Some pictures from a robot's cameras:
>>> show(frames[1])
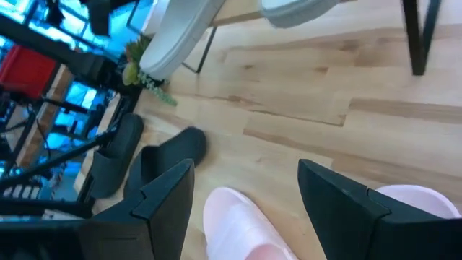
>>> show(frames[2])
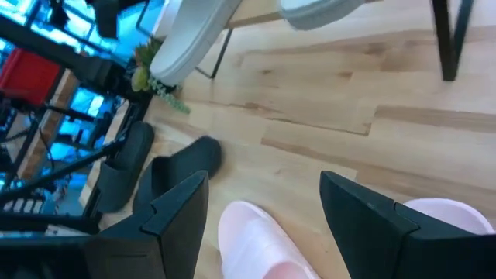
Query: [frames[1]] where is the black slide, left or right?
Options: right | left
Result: left
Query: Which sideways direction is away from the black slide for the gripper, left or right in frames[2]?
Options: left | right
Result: right
